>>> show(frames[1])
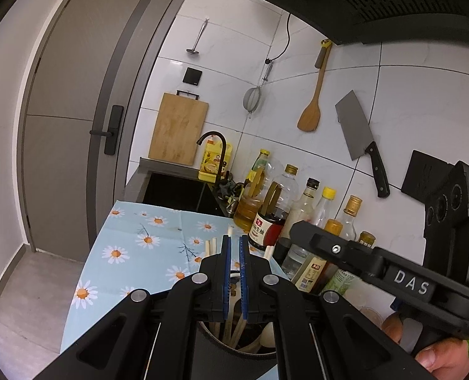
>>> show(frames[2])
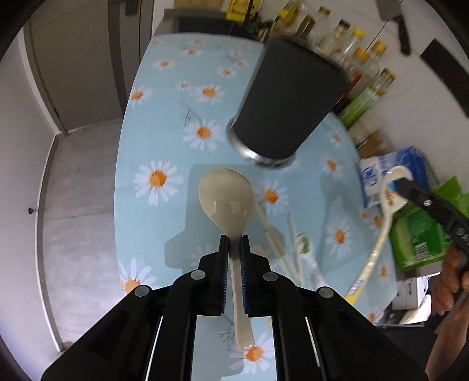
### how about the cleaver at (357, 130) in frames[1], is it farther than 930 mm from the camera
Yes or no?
No

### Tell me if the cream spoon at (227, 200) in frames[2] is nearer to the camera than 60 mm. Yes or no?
No

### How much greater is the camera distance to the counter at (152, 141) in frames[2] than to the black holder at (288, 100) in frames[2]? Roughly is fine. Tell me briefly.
67 mm.

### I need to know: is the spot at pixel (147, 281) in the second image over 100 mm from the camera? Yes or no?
Yes

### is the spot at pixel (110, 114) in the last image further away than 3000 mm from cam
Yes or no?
No

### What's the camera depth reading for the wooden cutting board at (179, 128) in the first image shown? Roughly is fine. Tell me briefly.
977 mm.

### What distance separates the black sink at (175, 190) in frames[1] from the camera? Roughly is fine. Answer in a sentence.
The black sink at (175, 190) in frames[1] sits about 1013 mm away.

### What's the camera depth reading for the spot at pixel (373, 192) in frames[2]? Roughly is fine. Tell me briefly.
288 mm.

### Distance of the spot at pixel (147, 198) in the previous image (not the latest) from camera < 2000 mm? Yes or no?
Yes

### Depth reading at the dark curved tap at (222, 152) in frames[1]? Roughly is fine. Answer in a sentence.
Its depth is about 953 mm.

